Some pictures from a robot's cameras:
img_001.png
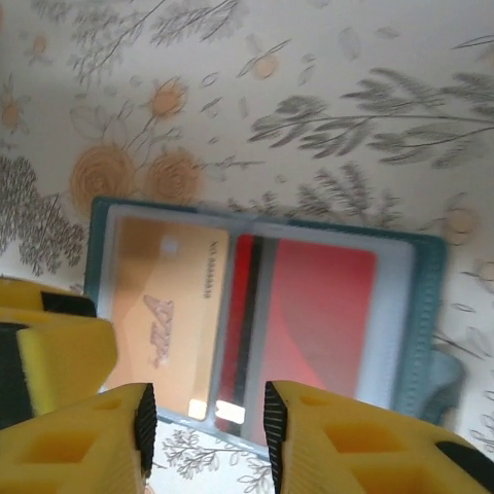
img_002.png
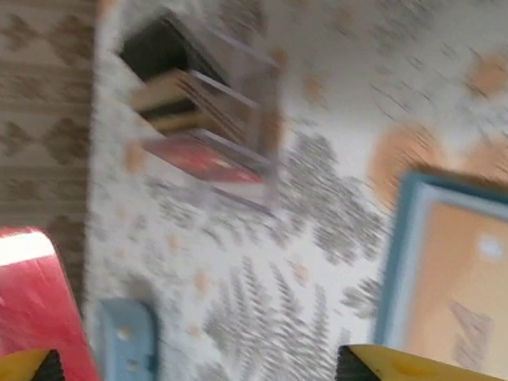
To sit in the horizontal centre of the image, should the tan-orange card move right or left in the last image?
Left
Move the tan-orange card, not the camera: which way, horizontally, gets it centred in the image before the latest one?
Right
